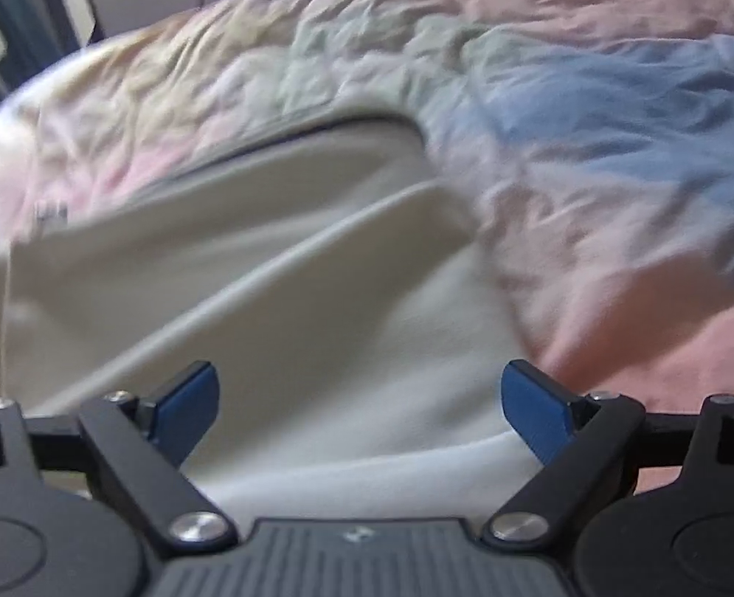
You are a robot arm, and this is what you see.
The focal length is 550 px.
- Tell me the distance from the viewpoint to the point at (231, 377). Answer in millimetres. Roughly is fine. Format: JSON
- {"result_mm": 213}
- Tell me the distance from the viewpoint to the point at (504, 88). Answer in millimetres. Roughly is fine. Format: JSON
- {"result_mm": 353}
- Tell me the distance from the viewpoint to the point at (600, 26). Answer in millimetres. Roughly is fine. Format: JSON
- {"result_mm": 370}
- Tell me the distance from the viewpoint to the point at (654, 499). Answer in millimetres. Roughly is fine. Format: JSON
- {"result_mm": 60}
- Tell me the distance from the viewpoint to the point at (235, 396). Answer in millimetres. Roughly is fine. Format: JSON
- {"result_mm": 212}
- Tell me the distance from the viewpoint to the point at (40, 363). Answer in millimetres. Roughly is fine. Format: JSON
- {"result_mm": 257}
